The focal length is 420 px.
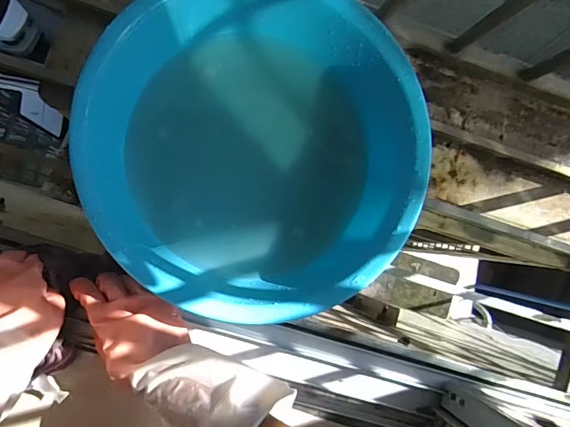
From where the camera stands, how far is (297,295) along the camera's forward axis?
410 mm

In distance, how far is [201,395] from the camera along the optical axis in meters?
0.351

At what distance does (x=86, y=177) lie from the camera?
0.368 metres

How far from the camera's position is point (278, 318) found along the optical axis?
15.28 inches

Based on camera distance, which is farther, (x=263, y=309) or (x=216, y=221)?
(x=216, y=221)

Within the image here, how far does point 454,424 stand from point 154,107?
486 mm

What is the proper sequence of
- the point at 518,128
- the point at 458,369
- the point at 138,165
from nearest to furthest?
the point at 138,165 → the point at 458,369 → the point at 518,128

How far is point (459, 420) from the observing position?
0.487 metres

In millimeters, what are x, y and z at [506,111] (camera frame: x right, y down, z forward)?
(294, -135, 596)

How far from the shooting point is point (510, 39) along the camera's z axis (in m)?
0.547

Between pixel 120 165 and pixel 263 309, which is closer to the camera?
pixel 263 309

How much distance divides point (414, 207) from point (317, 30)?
20.8 centimetres

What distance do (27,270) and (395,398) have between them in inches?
17.33

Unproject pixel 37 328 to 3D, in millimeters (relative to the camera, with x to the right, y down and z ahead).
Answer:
(-221, 102, 355)

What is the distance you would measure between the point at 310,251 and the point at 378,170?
0.374 ft

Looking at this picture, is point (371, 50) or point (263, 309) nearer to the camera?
point (263, 309)

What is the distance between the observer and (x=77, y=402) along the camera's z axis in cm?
44.6

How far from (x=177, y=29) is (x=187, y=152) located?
0.125 m

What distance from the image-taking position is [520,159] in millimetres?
577

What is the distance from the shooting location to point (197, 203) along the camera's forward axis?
1.538ft

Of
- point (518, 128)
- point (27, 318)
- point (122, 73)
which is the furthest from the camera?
point (518, 128)

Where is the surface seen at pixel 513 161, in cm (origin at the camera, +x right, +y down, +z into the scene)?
(29.7, -6.7, 58.1)

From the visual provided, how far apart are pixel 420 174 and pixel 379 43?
0.437 ft
